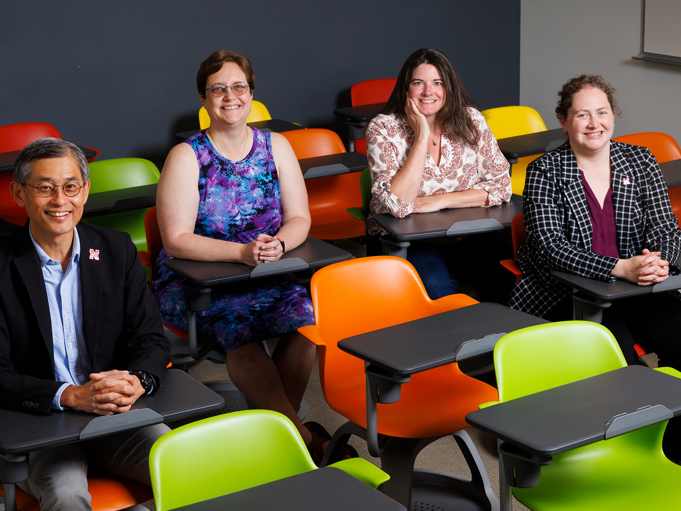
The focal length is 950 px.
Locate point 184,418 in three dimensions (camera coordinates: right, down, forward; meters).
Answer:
(-0.38, 0.40, 2.33)

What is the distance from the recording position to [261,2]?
248 inches

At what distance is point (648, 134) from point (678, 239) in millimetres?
1513

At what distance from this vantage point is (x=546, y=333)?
101 inches

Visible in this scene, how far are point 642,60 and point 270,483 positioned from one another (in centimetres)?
501

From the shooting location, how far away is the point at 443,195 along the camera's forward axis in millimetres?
3956

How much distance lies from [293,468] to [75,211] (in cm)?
92

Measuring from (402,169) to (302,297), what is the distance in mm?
759

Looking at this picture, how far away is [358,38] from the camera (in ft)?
22.0

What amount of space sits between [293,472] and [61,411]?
0.60m

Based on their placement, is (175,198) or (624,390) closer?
(624,390)

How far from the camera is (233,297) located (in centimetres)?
345

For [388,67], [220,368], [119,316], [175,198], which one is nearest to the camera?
[119,316]

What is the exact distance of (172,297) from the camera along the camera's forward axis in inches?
136

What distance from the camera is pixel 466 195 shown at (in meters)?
3.95

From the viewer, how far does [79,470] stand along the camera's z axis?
2.33m

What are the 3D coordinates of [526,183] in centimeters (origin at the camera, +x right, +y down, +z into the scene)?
(68, -26, 349)

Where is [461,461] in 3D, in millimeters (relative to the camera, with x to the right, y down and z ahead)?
(434, 742, 3417)

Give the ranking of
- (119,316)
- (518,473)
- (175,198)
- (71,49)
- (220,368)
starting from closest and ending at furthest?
(518,473)
(119,316)
(175,198)
(220,368)
(71,49)

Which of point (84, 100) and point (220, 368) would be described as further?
point (84, 100)

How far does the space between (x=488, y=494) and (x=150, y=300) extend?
4.13ft

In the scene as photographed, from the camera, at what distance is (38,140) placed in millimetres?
2618

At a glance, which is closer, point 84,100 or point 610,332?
point 610,332
